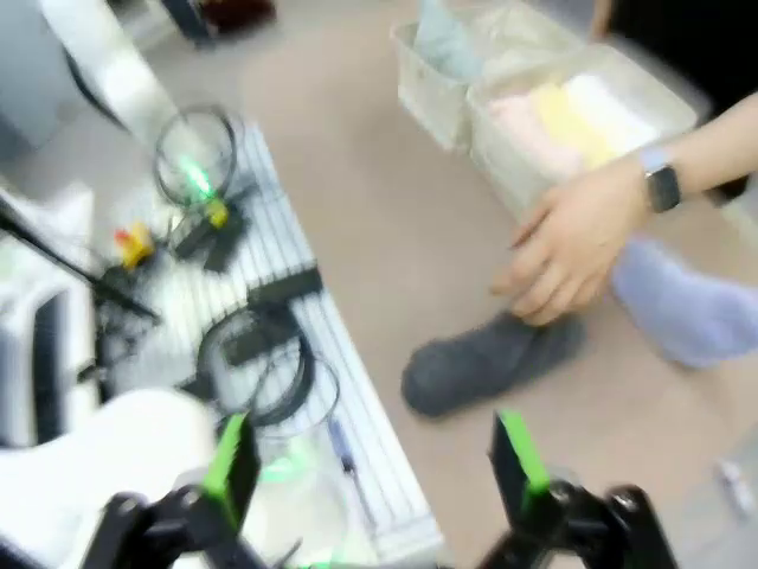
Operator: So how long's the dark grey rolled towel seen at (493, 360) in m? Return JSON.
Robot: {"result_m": 0.212}
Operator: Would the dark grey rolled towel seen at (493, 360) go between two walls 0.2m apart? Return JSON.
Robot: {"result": true}
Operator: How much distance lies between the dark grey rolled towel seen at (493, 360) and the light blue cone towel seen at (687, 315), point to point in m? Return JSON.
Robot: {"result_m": 0.218}
